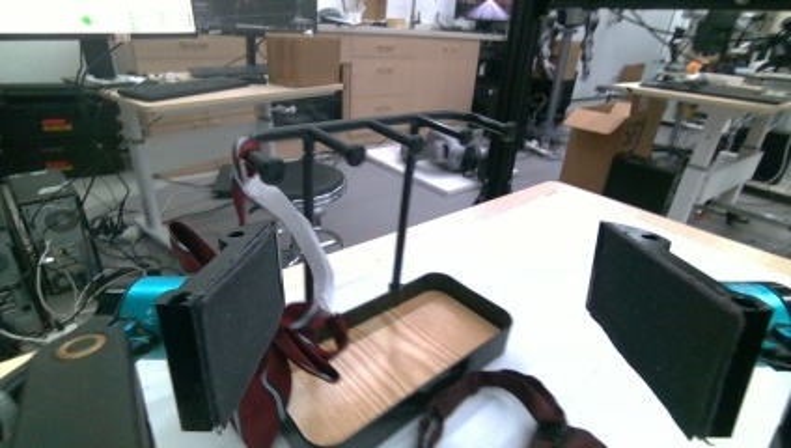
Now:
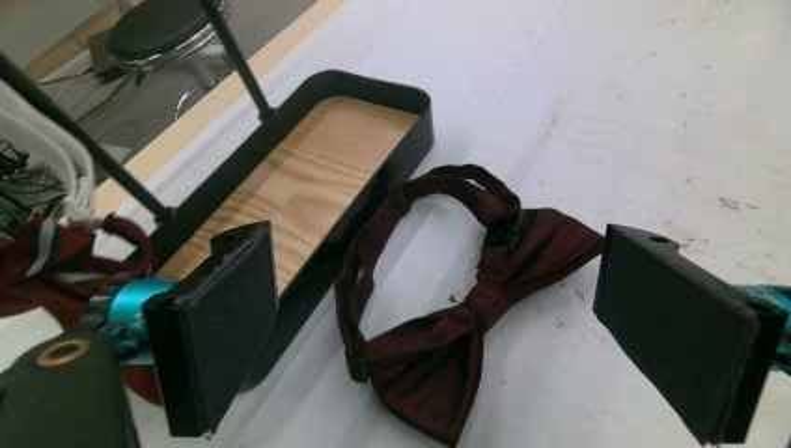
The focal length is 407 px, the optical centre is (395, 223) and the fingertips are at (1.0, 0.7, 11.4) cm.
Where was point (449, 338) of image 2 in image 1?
out of view
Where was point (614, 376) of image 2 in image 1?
out of view
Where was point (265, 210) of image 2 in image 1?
[373, 350]
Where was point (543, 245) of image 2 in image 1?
out of view
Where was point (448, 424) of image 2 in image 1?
out of view
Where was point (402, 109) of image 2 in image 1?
[488, 319]
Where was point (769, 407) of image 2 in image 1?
out of view
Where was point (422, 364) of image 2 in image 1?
out of view
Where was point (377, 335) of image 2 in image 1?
out of view
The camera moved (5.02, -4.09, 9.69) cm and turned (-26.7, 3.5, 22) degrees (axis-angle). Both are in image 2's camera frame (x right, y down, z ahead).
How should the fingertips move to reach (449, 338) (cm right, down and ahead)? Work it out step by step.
Same point in image 1: out of view, so can't triangulate
Depth ≈ 16.8 cm
Right of the camera = (x - centre x) · depth / focal length = (449 - 395) · 16.8 / 407 = 2.2 cm
Down from the camera = (y - centre y) · depth / focal length = (338 - 223) · 16.8 / 407 = 4.7 cm
From the fingertips = (right, down, depth) - fingertips = (2.2, 4.7, 16.8) - (1.0, 0.7, 11.4) = (1.2, 4.0, 5.4) cm
Would closing now pinch that exact spot? no
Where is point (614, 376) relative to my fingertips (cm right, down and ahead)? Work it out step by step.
Same point in image 1: out of view, so can't triangulate
Depth ≈ 16.7 cm
Right of the camera = (x - centre x) · depth / focal length = (614 - 395) · 16.7 / 407 = 9.0 cm
Down from the camera = (y - centre y) · depth / focal length = (376 - 223) · 16.7 / 407 = 6.3 cm
From the fingertips = (right, down, depth) - fingertips = (9.0, 6.3, 16.7) - (1.0, 0.7, 11.4) = (8.0, 5.6, 5.3) cm
Would closing now pinch that exact spot? no
